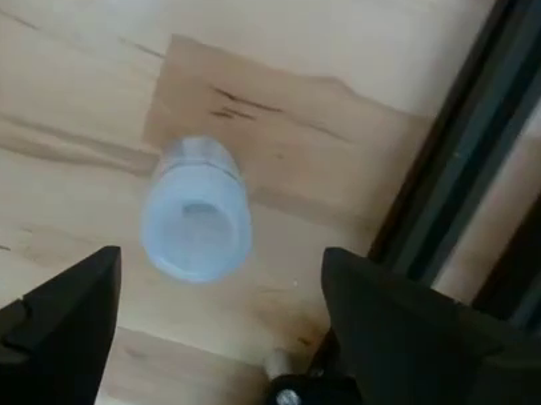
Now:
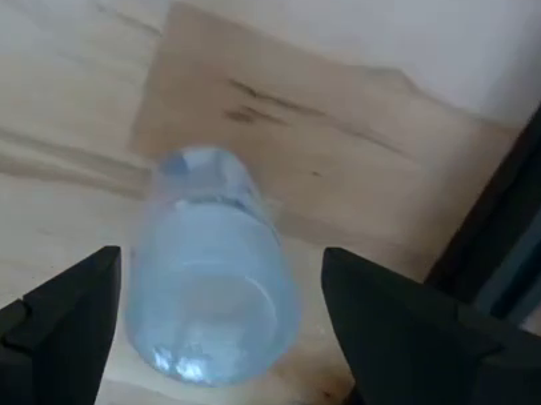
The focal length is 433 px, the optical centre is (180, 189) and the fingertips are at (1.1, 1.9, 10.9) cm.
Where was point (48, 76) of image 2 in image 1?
[84, 89]
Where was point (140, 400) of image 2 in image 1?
[152, 346]
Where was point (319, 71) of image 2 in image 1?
[279, 80]
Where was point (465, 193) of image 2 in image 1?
[397, 171]
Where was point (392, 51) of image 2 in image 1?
[331, 64]
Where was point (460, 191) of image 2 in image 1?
[393, 169]
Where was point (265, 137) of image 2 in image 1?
[242, 130]
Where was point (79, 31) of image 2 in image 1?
[107, 56]
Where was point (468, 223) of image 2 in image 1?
[400, 194]
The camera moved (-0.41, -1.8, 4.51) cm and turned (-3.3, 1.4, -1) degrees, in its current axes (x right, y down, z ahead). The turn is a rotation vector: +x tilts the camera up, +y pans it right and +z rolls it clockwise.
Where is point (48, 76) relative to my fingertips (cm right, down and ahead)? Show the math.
Same point in image 1: (84, 89)
Lens distortion: small
Without the rotation = (84, 89) rotated by (3.3, -1.4, 1) degrees = (73, 60)
Shift in x = 73 - 48 = 25 px
Pixels from centre = 73 - 180 = -107 px
Depth = (focal length · move right - pixels from centre · move ahead) / shift = (433 · (-0.41) - (-107) · 4.51) / 25 = (-177.53 - (-482.57)) / 25 = 305.04 / 25 = 12.2 cm
Right of the camera = (x - centre x) · depth / focal length = (48 - 180) · 12.2 / 433 = -3.7 cm
Down from the camera = (y - centre y) · depth / focal length = (76 - 189) · 12.2 / 433 = -3.2 cm
From the fingertips = (right, down, depth) - fingertips = (-3.7, -3.2, 12.2) - (1.1, 1.9, 10.9) = (-4.8, -5.1, 1.3) cm
Between the fingers? no
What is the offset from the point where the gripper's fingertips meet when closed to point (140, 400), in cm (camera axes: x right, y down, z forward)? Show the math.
Same point in image 1: (152, 346)
Lens distortion: small
Without the rotation = (152, 346) rotated by (3.3, -1.4, 1) degrees = (140, 318)
Shift in y = 318 - 400 = -82 px
Pixels from centre = 318 - 189 = 129 px
Depth = (focal length · move down - pixels from centre · move ahead) / shift = (433 · (-1.8) - 129 · 4.51) / (-82) = (-779.4 - 581.79) / (-82) = -1361.19 / (-82) = 16.6 cm
Right of the camera = (x - centre x) · depth / focal length = (140 - 180) · 16.6 / 433 = -1.5 cm
Down from the camera = (y - centre y) · depth / focal length = (400 - 189) · 16.6 / 433 = 8.1 cm
From the fingertips = (right, down, depth) - fingertips = (-1.5, 8.1, 16.6) - (1.1, 1.9, 10.9) = (-2.6, 6.2, 5.7) cm
Between the fingers? no
